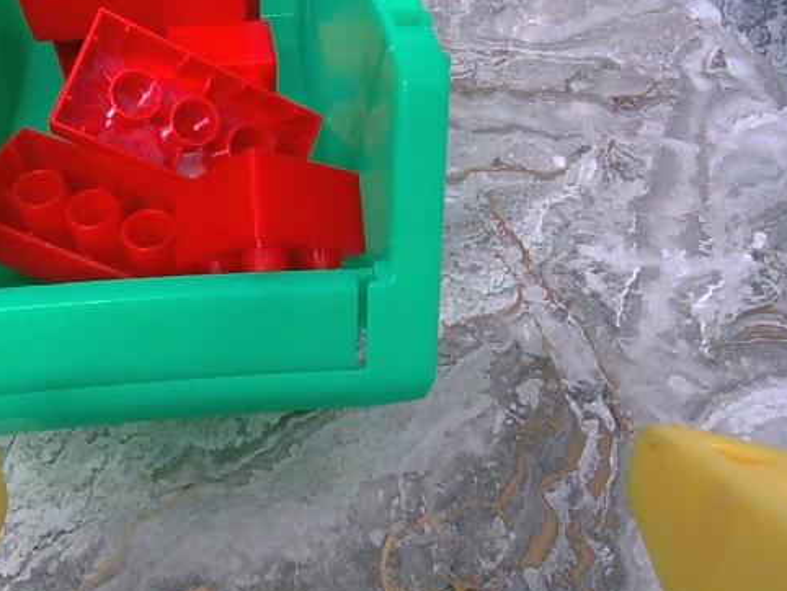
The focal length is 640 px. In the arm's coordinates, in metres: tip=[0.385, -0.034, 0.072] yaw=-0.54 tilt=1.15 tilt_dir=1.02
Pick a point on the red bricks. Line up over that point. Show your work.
Red bricks: pixel (152, 157)
Going straight down, the gripper lands at: (307, 557)
Error right in the image ≈ -0.040 m
Error up in the image ≈ 0.084 m
Image right, in the arm's axes = (cos(yaw), sin(yaw)) = (cos(-0.54), sin(-0.54)) = (0.858, -0.514)
Image up, in the arm's axes = (-sin(yaw), cos(yaw)) = (0.514, 0.858)
Move = error right * image right + error up * image up = -0.040 * (0.858, -0.514) + 0.084 * (0.514, 0.858) = (0.009, 0.093) m
Goal = tip + move = (0.385, -0.034) + (0.009, 0.093) = (0.394, 0.059) m
Length of the move = sqrt(0.009^2 + 0.093^2) = 0.093 m
Already lined up (within 0.02 m)? 0.093 >= 0.02, so no
